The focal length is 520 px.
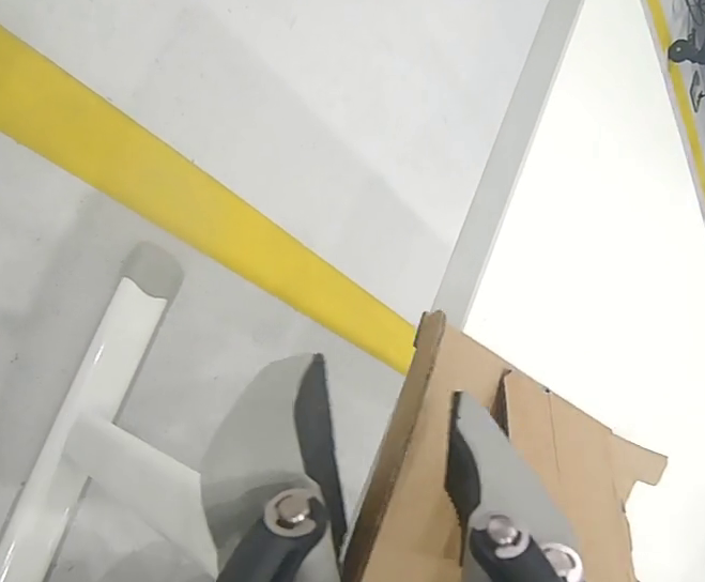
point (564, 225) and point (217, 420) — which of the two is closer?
point (564, 225)

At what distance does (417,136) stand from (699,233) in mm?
801

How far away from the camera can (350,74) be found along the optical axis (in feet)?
3.07

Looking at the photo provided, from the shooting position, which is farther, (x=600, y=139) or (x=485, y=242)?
(x=600, y=139)

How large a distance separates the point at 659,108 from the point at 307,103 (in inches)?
27.81

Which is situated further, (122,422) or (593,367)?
(122,422)

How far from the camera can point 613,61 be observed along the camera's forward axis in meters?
0.20

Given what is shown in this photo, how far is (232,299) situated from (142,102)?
0.878 feet

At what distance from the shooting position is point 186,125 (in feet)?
2.47

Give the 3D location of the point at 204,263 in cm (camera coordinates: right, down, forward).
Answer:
(-20.5, -3.5, 75.9)

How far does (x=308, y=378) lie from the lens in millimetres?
127

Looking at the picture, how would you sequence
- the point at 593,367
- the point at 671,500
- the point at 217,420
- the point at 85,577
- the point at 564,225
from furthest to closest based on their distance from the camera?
the point at 217,420 → the point at 85,577 → the point at 671,500 → the point at 593,367 → the point at 564,225

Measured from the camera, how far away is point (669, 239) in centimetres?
25.8

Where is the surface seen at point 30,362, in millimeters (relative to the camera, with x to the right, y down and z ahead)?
(-374, 82, 615)

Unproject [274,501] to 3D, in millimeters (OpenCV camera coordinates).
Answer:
(-15, 38, 91)

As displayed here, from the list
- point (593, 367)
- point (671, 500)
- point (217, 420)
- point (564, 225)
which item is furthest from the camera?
point (217, 420)

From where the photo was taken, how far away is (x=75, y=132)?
664mm

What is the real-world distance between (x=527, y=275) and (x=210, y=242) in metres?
0.65

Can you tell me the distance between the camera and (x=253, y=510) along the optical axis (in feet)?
0.31

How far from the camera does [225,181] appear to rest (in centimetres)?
78.4

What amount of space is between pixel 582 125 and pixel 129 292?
2.009 feet

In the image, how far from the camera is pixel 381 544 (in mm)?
123

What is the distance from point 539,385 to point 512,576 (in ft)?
0.36
